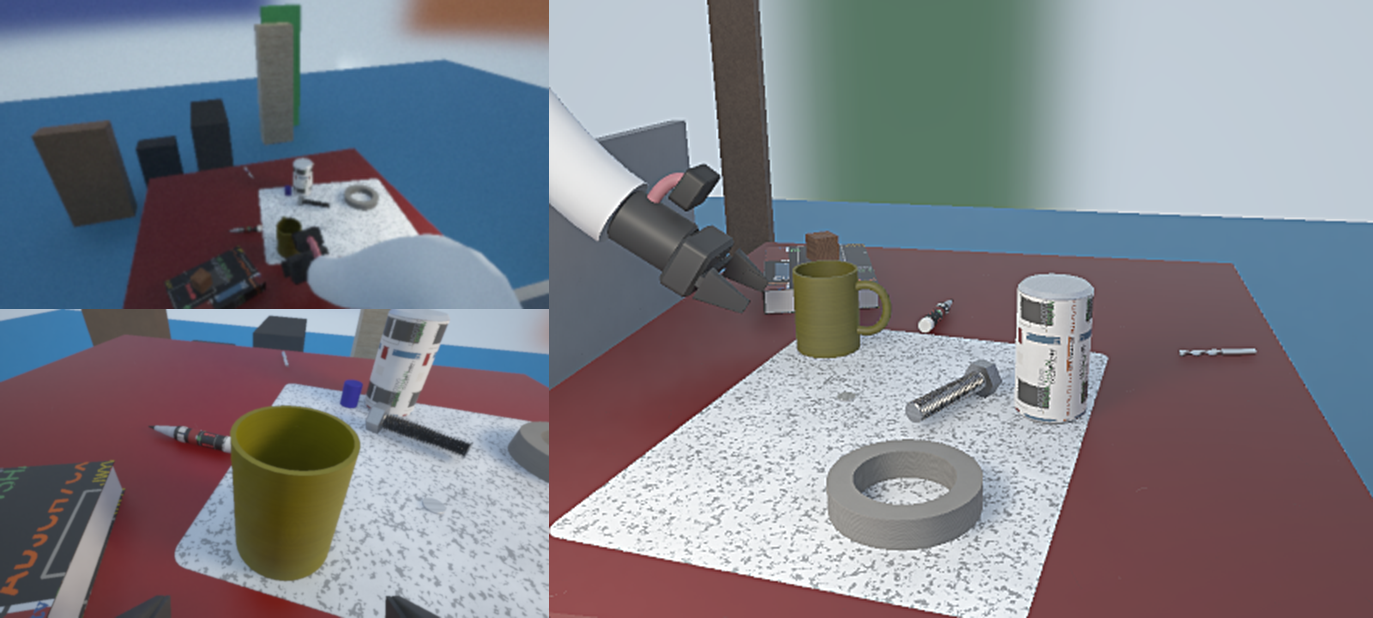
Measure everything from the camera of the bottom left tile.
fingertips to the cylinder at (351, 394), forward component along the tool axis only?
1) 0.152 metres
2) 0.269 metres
2

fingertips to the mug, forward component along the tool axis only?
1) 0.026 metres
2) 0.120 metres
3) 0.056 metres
1

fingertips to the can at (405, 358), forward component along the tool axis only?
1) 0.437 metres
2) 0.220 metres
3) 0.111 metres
2

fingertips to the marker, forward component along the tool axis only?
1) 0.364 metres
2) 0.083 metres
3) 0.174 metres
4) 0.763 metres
3

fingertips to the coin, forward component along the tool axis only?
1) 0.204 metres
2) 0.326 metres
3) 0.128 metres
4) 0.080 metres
3

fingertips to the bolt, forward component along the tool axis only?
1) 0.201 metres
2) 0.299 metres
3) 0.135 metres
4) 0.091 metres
1

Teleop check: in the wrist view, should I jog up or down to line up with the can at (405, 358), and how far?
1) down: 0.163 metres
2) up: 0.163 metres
2

